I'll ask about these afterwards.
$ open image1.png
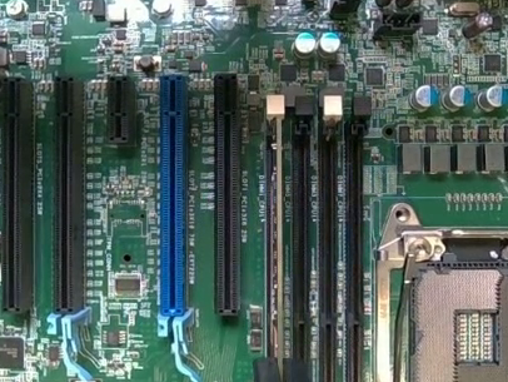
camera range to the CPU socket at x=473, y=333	19 cm.
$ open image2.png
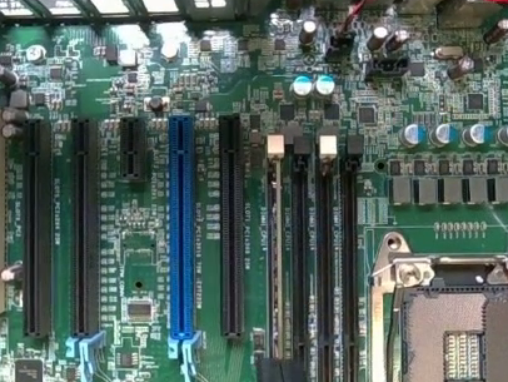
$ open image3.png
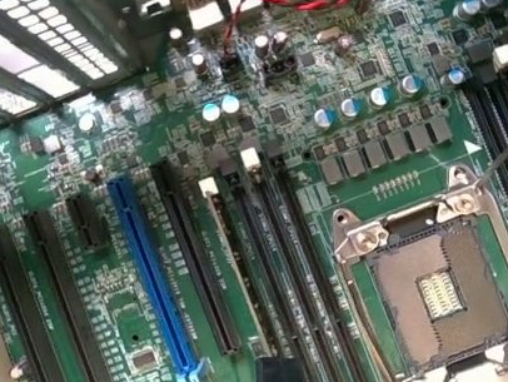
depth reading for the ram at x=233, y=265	22 cm.
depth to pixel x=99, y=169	22 cm.
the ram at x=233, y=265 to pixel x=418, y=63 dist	12 cm.
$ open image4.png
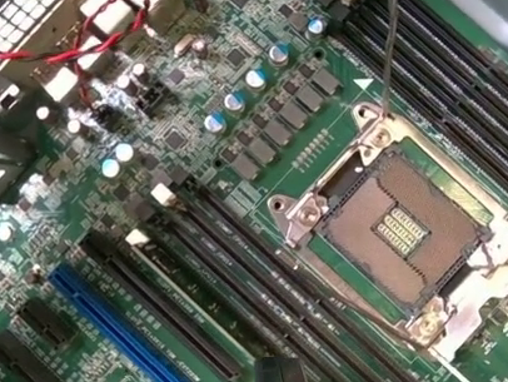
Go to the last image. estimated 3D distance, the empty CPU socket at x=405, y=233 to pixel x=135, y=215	12 cm.
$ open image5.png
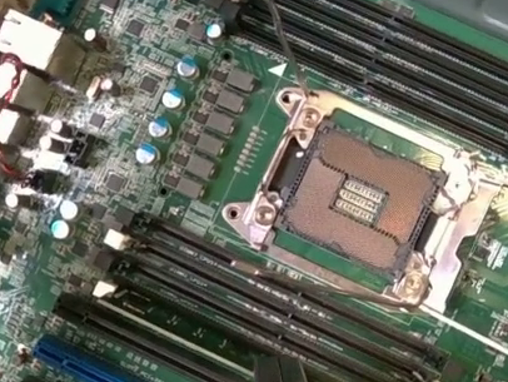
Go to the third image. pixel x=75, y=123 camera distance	23 cm.
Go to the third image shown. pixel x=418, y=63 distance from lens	23 cm.
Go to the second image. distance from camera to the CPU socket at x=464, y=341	21 cm.
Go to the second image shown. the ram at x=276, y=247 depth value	20 cm.
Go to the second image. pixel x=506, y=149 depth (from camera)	21 cm.
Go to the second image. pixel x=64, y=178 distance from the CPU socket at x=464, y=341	18 cm.
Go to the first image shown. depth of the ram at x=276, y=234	19 cm.
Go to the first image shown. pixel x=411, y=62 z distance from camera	19 cm.
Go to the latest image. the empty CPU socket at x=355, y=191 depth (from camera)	22 cm.
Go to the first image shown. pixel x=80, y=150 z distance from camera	19 cm.
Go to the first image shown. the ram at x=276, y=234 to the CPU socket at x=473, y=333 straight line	9 cm.
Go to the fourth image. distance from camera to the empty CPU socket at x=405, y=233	22 cm.
